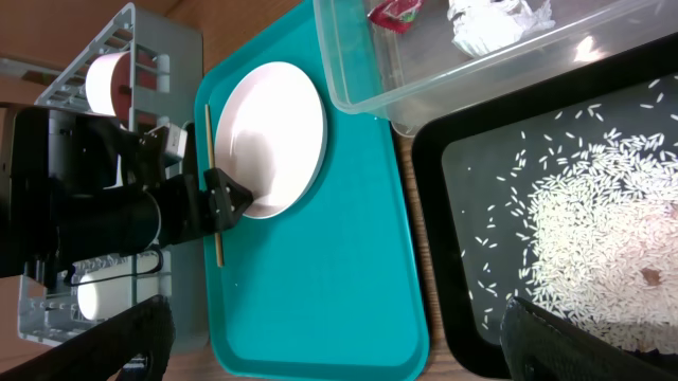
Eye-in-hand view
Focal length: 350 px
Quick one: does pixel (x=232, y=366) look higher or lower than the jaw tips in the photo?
lower

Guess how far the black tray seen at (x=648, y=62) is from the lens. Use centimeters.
about 20.3 centimetres

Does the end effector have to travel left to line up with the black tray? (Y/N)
N

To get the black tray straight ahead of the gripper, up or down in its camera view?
up

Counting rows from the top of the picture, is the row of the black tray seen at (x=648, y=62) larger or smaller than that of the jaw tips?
smaller

